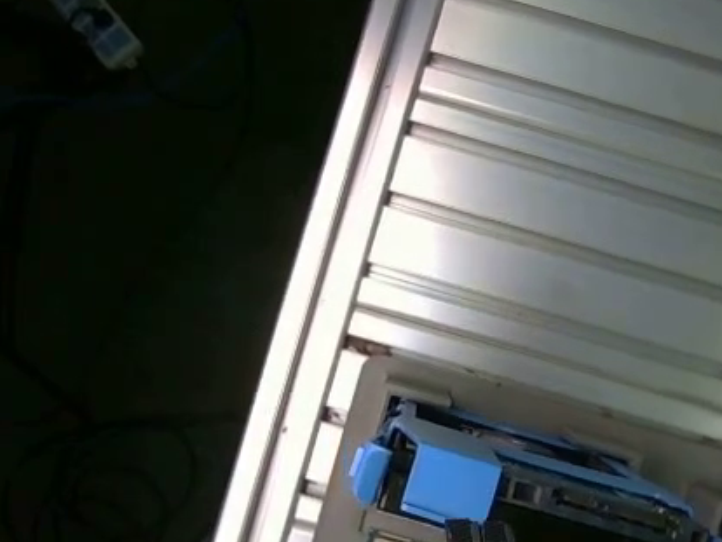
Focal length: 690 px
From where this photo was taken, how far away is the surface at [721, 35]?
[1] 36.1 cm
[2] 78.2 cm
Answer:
[1]
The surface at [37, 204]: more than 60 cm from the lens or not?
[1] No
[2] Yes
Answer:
[2]
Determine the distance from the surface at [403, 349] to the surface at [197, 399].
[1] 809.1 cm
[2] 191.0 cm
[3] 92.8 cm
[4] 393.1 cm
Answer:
[3]
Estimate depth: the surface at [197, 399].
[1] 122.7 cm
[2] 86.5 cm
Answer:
[1]
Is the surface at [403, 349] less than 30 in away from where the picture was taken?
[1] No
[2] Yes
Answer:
[2]
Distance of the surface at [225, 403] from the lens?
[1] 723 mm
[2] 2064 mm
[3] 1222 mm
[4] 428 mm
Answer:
[3]
